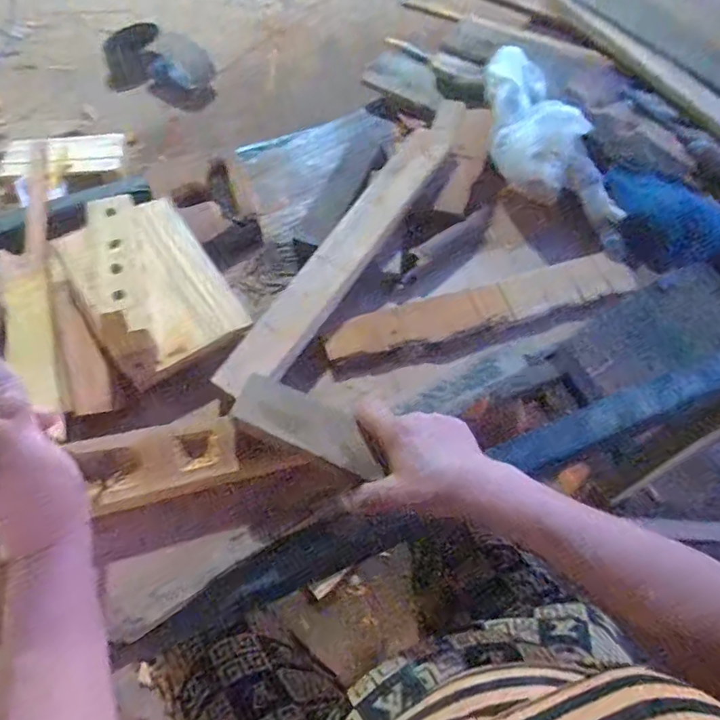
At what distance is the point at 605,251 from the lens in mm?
592

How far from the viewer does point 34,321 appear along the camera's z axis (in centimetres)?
51.7

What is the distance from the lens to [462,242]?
58.7cm

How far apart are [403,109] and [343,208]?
0.715 ft

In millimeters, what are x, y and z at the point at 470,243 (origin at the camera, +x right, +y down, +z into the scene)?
(121, -129, 590)

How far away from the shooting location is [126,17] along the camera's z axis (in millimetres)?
2137

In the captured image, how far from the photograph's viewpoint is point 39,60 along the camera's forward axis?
1891 mm

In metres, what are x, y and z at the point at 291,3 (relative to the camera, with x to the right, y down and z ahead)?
(-0.312, -1.632, 2.453)

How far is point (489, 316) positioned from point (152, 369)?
330mm

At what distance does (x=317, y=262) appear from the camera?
547mm

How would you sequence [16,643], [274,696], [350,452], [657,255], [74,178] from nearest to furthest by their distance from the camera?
1. [16,643]
2. [350,452]
3. [274,696]
4. [657,255]
5. [74,178]

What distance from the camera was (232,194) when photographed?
2.040ft

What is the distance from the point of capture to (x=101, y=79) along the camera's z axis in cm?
205.5

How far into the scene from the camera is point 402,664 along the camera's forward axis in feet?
1.289

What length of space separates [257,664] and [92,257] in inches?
16.38

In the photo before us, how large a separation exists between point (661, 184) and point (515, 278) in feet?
0.723

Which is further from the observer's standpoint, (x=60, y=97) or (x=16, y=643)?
(x=60, y=97)

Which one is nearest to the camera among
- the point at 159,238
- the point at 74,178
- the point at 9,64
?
the point at 159,238

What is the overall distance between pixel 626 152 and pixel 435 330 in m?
0.349

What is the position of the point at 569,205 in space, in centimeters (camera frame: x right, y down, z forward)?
(23.6, -17.5, 60.6)

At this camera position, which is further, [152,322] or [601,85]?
[601,85]

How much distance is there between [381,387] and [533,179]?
12.39 inches

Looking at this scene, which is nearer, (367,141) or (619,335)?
(619,335)
